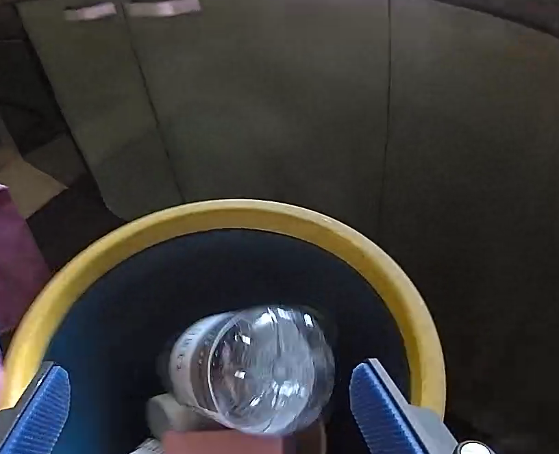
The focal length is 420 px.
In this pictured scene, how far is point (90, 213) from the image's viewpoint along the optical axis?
49.13 inches

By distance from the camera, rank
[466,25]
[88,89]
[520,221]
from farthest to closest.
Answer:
[88,89]
[520,221]
[466,25]

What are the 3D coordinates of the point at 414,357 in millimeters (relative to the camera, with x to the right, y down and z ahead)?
(69, 63, 197)

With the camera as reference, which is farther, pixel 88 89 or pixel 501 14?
pixel 88 89

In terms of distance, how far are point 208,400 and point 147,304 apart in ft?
0.35

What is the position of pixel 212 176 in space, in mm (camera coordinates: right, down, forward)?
(-112, -87, 708)

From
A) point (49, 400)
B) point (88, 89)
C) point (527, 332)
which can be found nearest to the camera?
point (49, 400)

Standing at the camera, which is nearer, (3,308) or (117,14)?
(3,308)

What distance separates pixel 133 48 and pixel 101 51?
0.328ft

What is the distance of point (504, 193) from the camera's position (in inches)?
15.03

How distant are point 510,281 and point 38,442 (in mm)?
489

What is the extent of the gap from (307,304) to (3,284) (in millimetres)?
439

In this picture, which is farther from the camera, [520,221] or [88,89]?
[88,89]

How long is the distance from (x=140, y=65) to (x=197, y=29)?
0.553 feet

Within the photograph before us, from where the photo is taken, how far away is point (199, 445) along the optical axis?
228mm

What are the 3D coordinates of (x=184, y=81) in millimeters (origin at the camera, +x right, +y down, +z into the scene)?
(-132, -215, 580)

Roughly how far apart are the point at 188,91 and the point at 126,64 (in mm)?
144

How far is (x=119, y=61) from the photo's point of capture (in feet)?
2.10

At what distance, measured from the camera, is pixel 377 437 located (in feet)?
0.31

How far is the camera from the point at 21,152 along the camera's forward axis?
1411 millimetres

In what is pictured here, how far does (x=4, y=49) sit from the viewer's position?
2.914ft

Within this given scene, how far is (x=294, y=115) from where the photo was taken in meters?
0.50

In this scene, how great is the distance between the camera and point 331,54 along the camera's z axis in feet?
1.34
